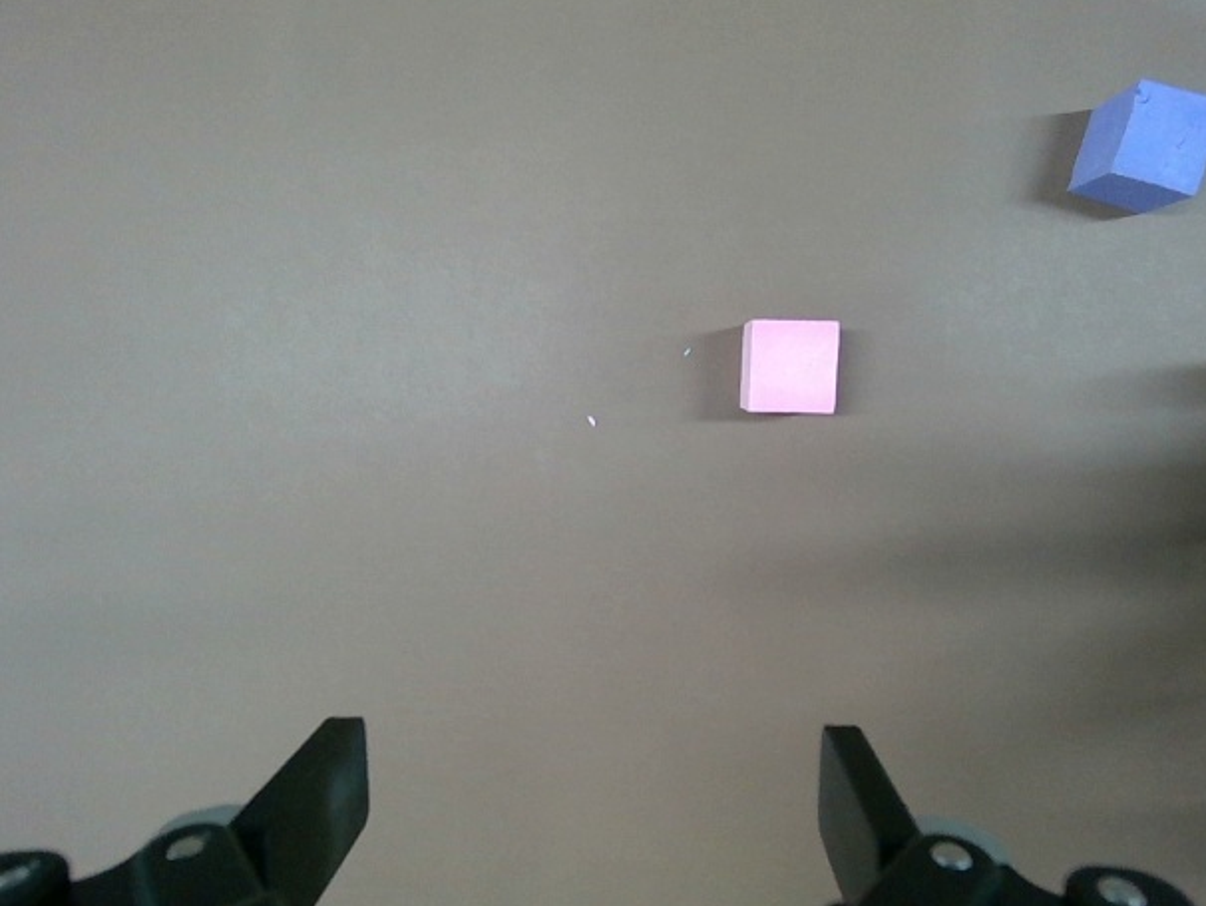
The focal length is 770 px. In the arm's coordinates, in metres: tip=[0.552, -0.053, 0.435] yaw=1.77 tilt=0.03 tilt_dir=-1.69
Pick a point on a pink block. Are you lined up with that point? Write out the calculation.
Pink block: pixel (789, 355)
Where the gripper would land: (648, 508)
Error right in the picture ≈ 0.099 m
Error up in the picture ≈ 0.112 m
Picture right, in the arm's axes = (cos(yaw), sin(yaw)) = (cos(1.77), sin(1.77)) = (-0.198, 0.980)
Picture up, in the arm's axes = (-sin(yaw), cos(yaw)) = (-0.980, -0.198)
Move = error right × picture right + error up × picture up = 0.099 × (-0.198, 0.980) + 0.112 × (-0.980, -0.198) = (-0.129, 0.075) m
New position = tip + move = (0.552, -0.053) + (-0.129, 0.075) = (0.423, 0.022) m
Distance to move = √((-0.129)² + 0.075²) = 0.149 m
Lined up (within 0.02 m)? 0.149 ≥ 0.02, so no
